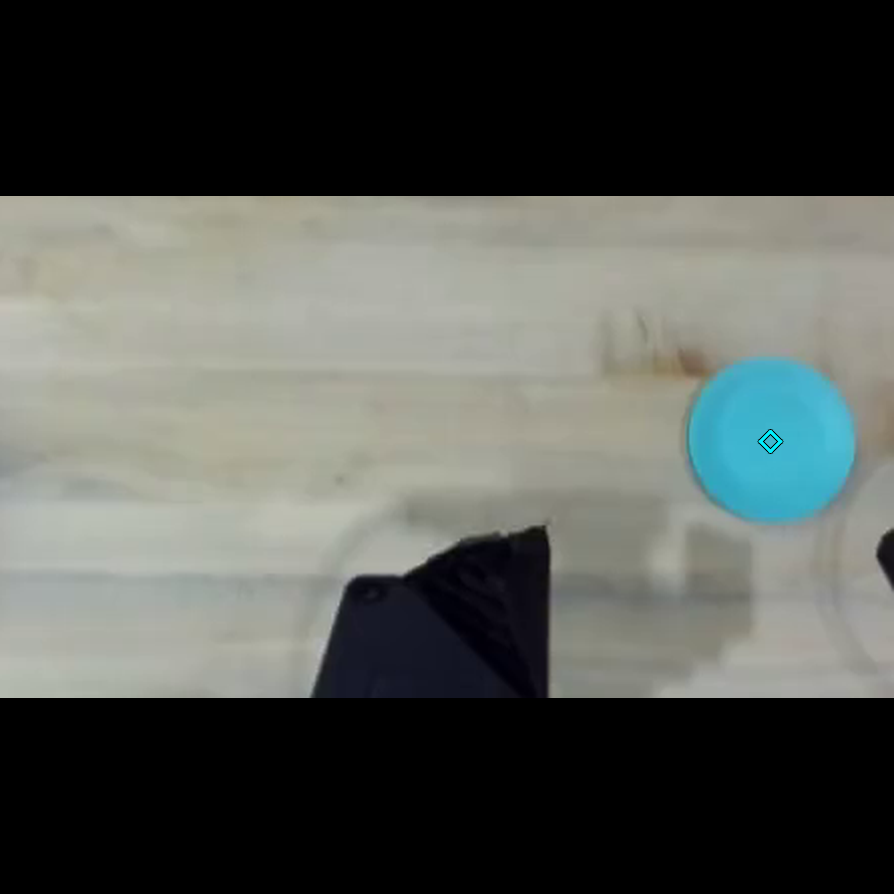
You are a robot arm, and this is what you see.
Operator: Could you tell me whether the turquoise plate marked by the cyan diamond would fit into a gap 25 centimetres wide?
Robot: Yes
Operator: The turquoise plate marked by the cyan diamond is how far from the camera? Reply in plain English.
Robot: Roughly 50.1 centimetres from the viewpoint.
